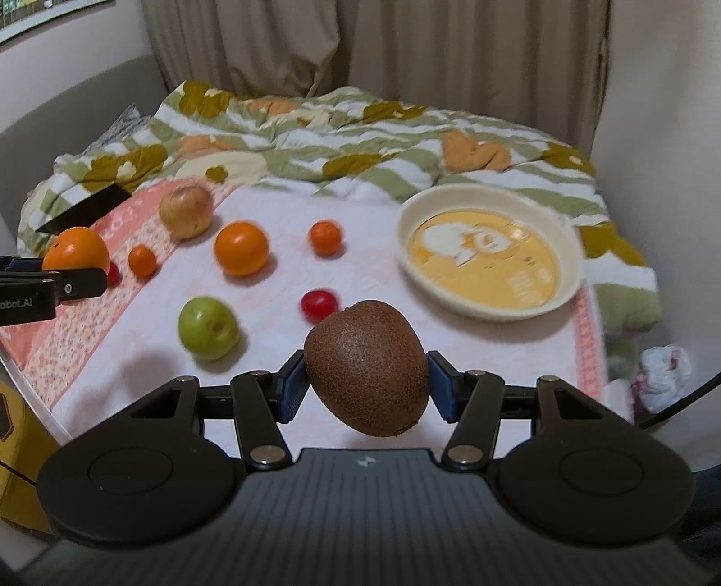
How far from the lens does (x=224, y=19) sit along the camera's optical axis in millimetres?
1110

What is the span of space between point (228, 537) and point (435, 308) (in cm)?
28.2

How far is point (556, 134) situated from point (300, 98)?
1.175 meters

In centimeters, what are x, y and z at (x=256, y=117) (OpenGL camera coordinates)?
(-38.9, 57.3, -106.9)

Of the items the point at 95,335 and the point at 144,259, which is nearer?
the point at 95,335

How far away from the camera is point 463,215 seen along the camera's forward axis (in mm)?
390

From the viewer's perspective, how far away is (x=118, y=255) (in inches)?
14.63

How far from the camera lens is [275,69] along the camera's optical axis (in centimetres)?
128.4

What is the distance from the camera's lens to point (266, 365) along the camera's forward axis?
0.264 metres

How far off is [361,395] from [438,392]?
0.028m

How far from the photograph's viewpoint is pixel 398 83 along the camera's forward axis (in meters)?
1.345

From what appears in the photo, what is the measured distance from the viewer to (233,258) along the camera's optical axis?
0.312 meters

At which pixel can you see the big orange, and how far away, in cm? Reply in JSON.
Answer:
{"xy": [75, 249], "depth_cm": 15.1}

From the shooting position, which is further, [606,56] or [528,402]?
[606,56]

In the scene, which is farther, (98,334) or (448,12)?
(448,12)

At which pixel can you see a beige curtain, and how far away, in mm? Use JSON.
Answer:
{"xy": [361, 45], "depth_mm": 1206}

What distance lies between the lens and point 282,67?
128.3 centimetres

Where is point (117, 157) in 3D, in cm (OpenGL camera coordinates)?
(-88.9, 42.9, -90.9)

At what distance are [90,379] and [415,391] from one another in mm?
322

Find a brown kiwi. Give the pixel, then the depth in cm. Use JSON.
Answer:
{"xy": [367, 368], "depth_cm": 12.0}
